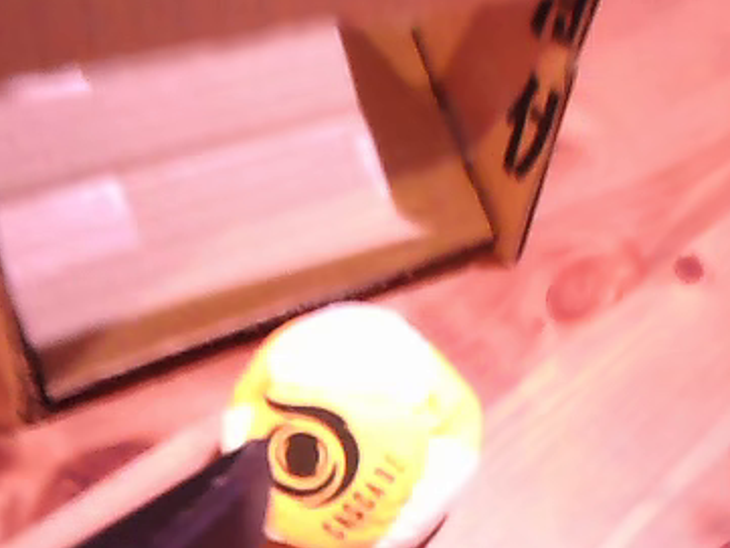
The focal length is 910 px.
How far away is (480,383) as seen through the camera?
0.258 m

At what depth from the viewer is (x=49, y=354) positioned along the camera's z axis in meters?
0.241

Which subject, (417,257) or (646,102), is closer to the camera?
(417,257)

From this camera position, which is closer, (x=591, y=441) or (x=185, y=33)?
(x=185, y=33)

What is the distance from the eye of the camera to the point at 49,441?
23.6 centimetres

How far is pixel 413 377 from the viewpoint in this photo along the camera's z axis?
0.194 metres

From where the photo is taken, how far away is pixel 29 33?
6.36 inches

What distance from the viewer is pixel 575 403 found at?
0.257 metres

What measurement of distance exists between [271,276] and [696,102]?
0.201m

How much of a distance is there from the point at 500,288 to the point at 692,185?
0.097 metres

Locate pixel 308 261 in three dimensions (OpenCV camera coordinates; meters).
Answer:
(-0.016, -0.004, 0.269)

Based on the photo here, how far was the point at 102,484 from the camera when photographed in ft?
0.753

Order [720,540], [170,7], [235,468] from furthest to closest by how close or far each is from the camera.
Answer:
[720,540] → [170,7] → [235,468]

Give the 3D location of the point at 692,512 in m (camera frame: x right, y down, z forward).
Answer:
(0.087, 0.064, 0.236)

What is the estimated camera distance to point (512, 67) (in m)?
0.254

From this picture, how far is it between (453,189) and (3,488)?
5.83 inches

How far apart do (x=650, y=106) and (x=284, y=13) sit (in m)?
0.217
